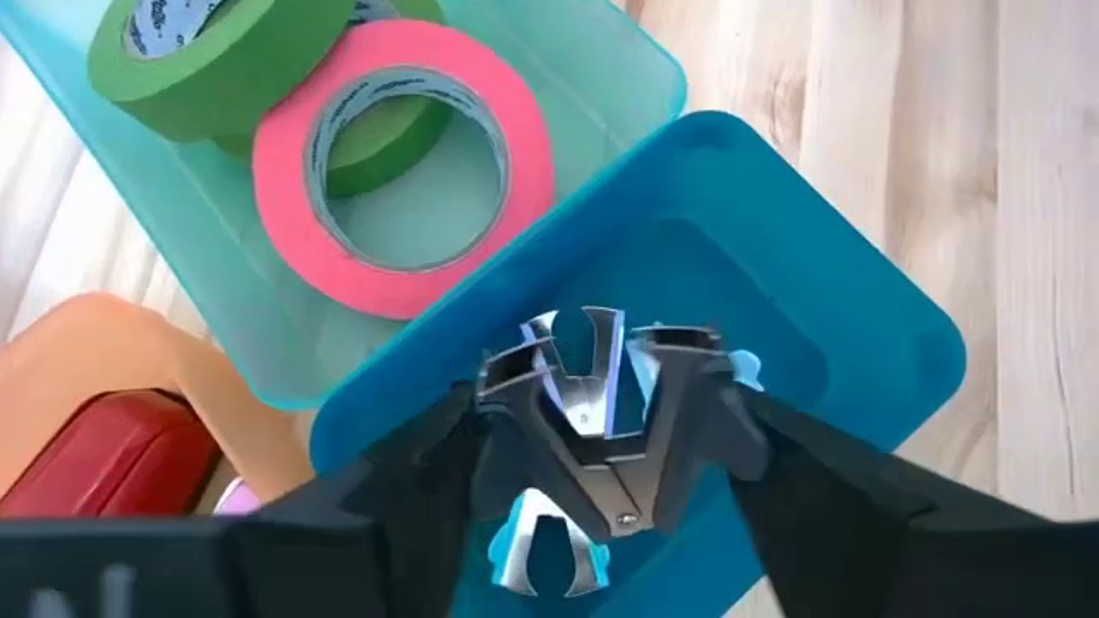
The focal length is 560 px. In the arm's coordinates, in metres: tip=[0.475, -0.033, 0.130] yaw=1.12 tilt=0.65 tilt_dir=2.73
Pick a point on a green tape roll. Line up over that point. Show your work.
Green tape roll: pixel (189, 50)
Where the gripper would land: (589, 452)
Gap right in the image ~ -0.143 m
Gap up in the image ~ 0.134 m
Image right, in the arm's axes = (cos(yaw), sin(yaw)) = (cos(1.12), sin(1.12)) = (0.436, 0.900)
Image up, in the arm's axes = (-sin(yaw), cos(yaw)) = (-0.900, 0.436)
Move = gap right * image right + gap up * image up = -0.143 * (0.436, 0.900) + 0.134 * (-0.900, 0.436) = (-0.183, -0.070) m
Goal = tip + move = (0.475, -0.033) + (-0.183, -0.070) = (0.292, -0.103) m
Length of the move = sqrt((-0.183)**2 + (-0.070)**2) = 0.196 m
Lined up before the move (within 0.02 m)? 0.196 >= 0.02, so no
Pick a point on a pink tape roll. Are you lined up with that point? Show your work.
Pink tape roll: pixel (404, 163)
Where the gripper would land: (589, 452)
Gap right in the image ~ -0.083 m
Gap up in the image ~ 0.128 m
Image right, in the arm's axes = (cos(yaw), sin(yaw)) = (cos(1.12), sin(1.12)) = (0.436, 0.900)
Image up, in the arm's axes = (-sin(yaw), cos(yaw)) = (-0.900, 0.436)
Move = gap right * image right + gap up * image up = -0.083 * (0.436, 0.900) + 0.128 * (-0.900, 0.436) = (-0.151, -0.019) m
Goal = tip + move = (0.475, -0.033) + (-0.151, -0.019) = (0.324, -0.052) m
Length of the move = sqrt((-0.151)**2 + (-0.019)**2) = 0.152 m
Lined up (within 0.02 m)? 0.152 >= 0.02, so no
